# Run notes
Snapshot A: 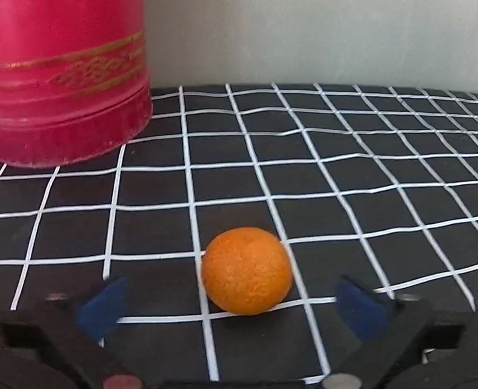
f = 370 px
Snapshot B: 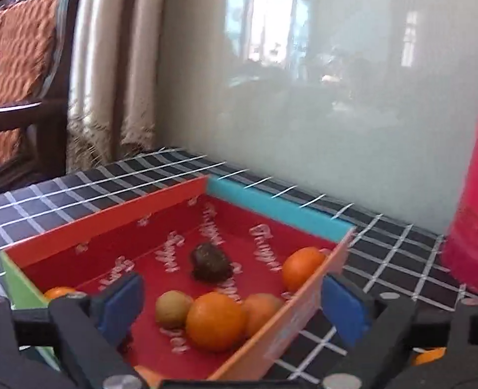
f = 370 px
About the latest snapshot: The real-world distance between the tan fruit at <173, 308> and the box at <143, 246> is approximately 104 millimetres.
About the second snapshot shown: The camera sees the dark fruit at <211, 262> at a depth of 301 millimetres.
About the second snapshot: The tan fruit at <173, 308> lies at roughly 243 millimetres from the camera.
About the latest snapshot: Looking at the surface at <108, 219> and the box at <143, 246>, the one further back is the box at <143, 246>.
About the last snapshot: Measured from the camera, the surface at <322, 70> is 531 millimetres away.
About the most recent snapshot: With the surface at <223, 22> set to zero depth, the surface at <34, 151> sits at 117 millimetres.
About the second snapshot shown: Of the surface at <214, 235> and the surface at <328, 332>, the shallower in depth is the surface at <328, 332>.
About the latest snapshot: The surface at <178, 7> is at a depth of 664 millimetres.
